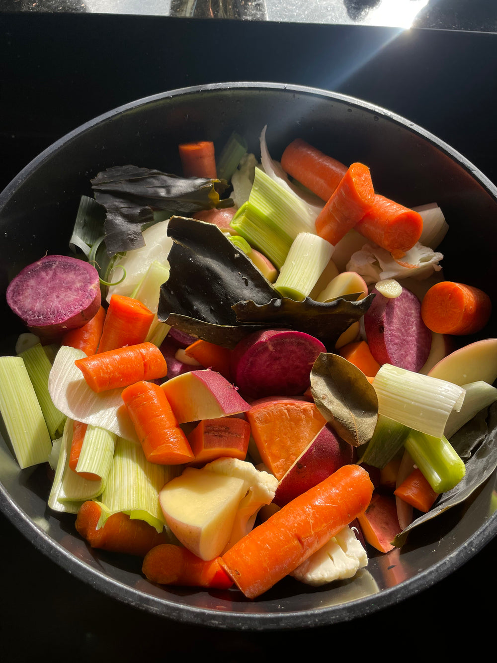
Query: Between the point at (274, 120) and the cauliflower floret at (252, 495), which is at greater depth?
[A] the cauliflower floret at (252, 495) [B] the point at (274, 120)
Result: B
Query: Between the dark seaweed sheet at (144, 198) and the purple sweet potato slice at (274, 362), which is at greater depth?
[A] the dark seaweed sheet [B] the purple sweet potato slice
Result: A
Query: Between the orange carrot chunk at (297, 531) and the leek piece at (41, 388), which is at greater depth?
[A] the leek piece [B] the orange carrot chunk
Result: A
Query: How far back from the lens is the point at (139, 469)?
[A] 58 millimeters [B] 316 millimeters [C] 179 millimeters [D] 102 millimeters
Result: B
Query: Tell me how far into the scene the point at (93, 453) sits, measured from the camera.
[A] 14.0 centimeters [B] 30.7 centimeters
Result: B
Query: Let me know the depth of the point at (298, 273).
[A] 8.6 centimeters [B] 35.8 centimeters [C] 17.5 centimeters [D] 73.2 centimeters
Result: B
